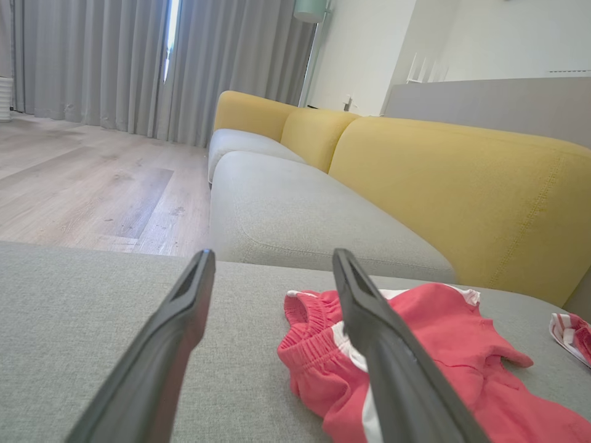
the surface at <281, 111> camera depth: 267 centimetres
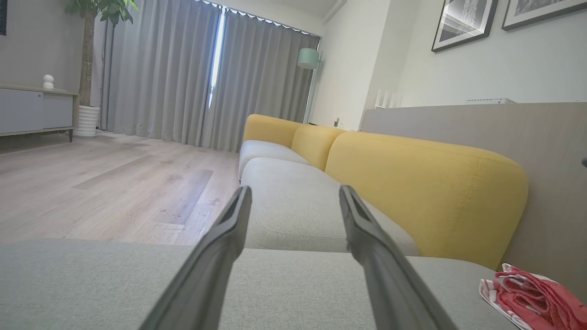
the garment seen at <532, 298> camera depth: 34 centimetres
